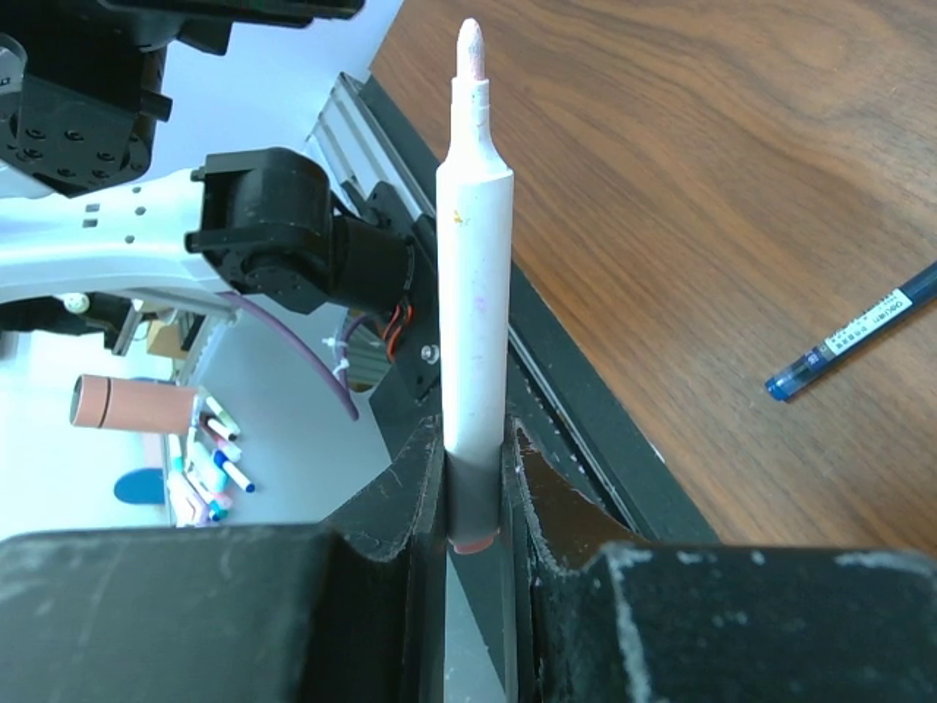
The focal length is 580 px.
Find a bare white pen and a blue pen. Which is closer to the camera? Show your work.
Bare white pen: pixel (473, 176), depth ≈ 9.1 cm
Blue pen: pixel (785, 384), depth ≈ 22.7 cm
Comparison: 9.1 < 22.7
Closer: bare white pen
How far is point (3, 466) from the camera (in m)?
2.129
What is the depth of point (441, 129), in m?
0.458
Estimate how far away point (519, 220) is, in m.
0.371
